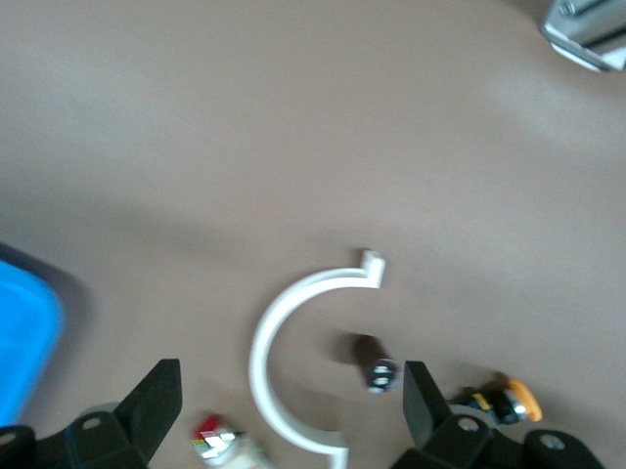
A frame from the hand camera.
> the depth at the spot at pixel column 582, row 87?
32.1 cm
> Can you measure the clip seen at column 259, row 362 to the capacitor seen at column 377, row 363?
9.5 cm
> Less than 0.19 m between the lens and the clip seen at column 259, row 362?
No
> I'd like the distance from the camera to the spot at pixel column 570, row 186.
33.2 cm
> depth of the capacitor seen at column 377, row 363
28.8 cm
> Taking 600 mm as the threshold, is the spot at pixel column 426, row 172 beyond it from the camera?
No
